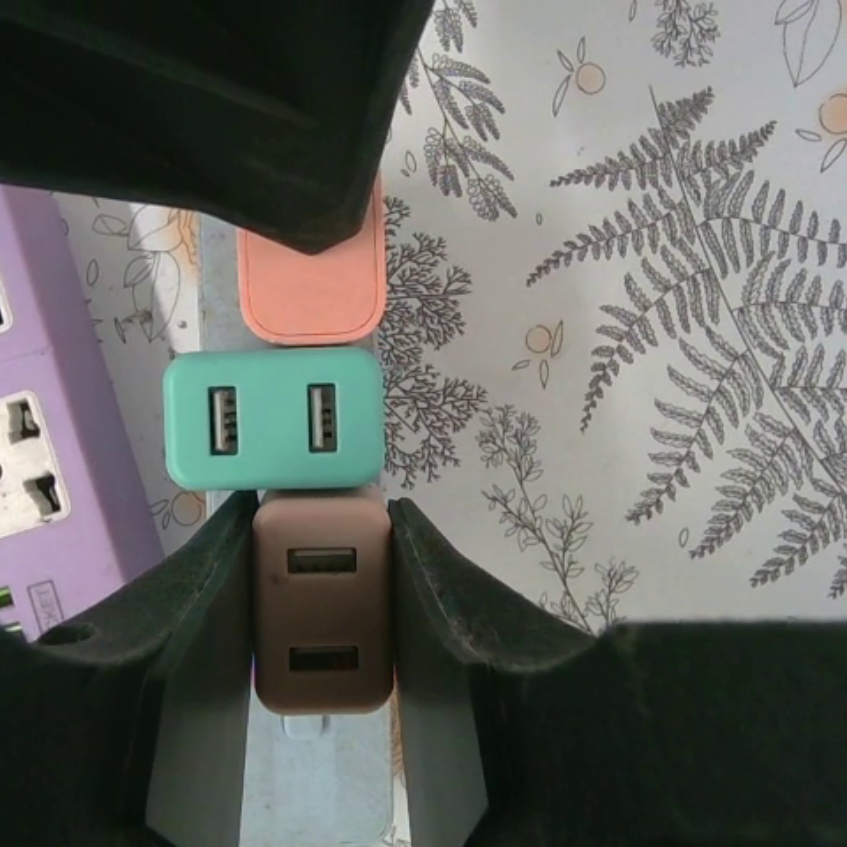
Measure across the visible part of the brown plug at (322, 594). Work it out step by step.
Real size ≈ 4.0 cm
Edges: (321, 493), (324, 714)
Size in pixels = sqrt((324 - 321)^2 + (714 - 493)^2) = 221 px
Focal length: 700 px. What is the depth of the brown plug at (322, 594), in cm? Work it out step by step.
Depth = focal length * real size / size in pixels = 700 * 4.0 / 221 = 12.7 cm
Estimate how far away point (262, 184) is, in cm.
10.2
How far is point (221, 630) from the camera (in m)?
0.079
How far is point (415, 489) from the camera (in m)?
0.198
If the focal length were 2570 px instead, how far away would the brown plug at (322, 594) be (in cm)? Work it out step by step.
Depth = focal length * real size / size in pixels = 2570 * 4.0 / 221 = 46.5 cm
